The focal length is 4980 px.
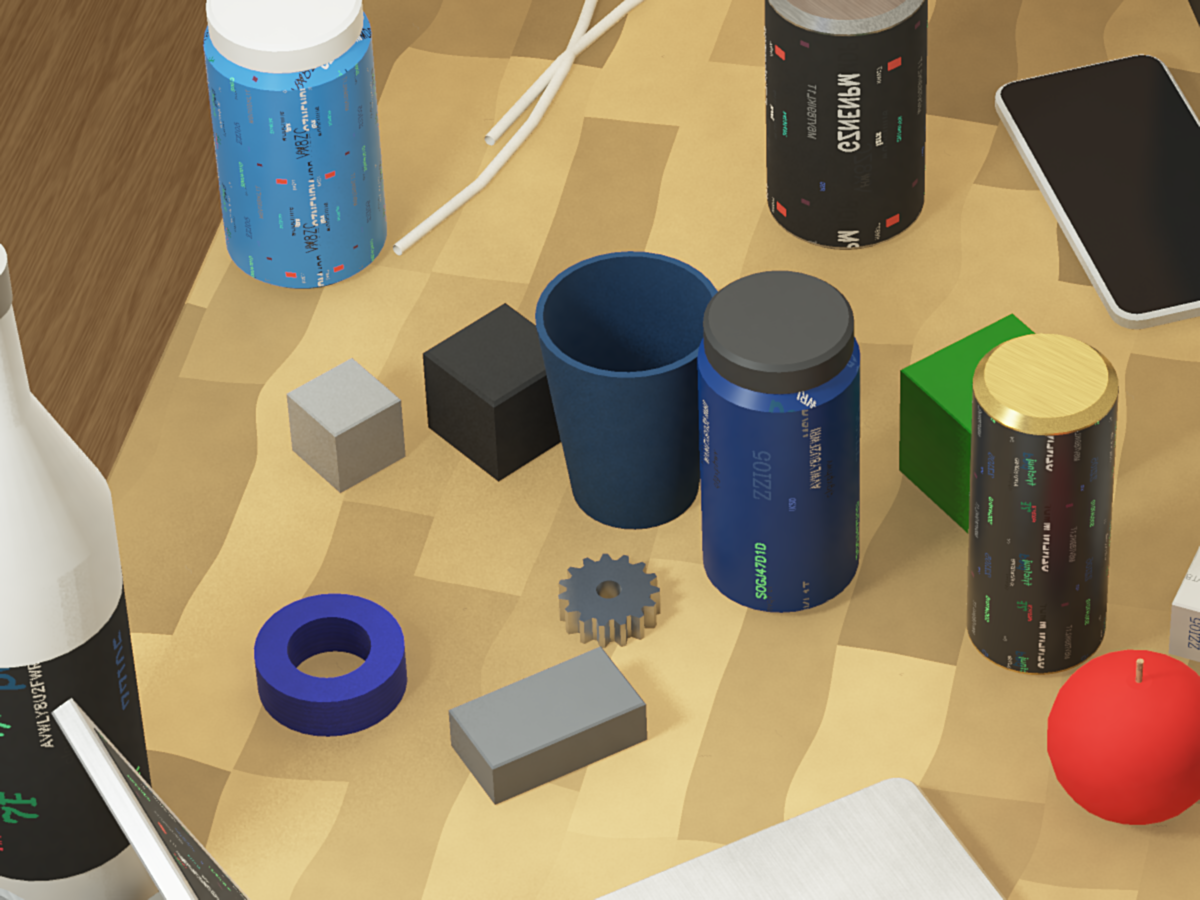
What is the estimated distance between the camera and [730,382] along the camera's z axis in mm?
1838

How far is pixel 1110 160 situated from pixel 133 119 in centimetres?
122.5

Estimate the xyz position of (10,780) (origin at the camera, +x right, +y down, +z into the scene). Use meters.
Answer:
(-0.206, 0.115, 1.739)

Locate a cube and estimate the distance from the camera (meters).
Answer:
(346,425), 1.953 meters

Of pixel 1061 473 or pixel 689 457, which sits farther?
pixel 689 457

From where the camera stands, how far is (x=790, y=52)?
2002 mm

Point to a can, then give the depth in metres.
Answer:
[1041, 503], 1.820 metres

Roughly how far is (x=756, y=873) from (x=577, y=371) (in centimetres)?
21.1

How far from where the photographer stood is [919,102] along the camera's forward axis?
6.662 feet

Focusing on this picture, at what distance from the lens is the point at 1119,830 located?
183.0 cm

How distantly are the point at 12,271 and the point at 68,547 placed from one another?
1.436 metres

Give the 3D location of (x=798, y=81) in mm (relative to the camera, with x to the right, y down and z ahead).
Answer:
(80, -149, 2009)

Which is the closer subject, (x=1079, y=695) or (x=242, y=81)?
(x=1079, y=695)

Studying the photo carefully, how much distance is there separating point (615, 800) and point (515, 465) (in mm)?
180

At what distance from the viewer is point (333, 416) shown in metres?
1.957

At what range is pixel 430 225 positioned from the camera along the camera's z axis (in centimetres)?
208.1

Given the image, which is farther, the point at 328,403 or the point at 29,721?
the point at 328,403

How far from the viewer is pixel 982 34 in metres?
2.167

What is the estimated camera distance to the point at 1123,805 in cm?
180.2
